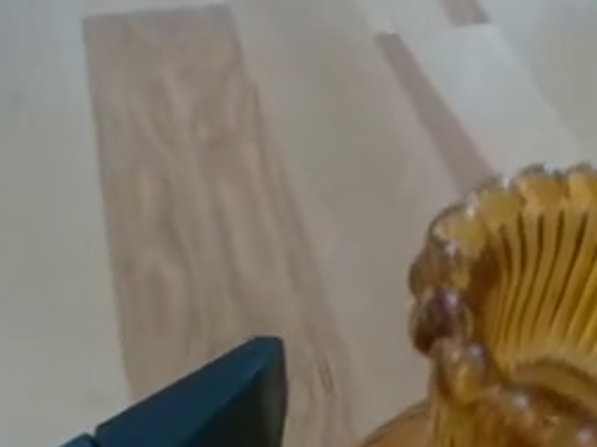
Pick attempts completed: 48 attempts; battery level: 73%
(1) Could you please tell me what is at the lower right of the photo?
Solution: It is a shiny, ribbed object with a scalloped rim that looks like glass.
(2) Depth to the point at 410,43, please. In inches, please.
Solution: 10.5
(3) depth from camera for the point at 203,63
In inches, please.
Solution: 10.1
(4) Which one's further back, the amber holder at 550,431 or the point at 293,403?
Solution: point at 293,403
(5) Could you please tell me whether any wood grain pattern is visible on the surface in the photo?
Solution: Yes, a wood grain pattern is visible on the surface.
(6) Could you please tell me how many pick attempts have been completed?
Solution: 48 pick attempts have been completed.
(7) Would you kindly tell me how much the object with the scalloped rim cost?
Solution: Sorry, the photo can't show its price.
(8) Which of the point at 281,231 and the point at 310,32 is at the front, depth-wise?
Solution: point at 281,231
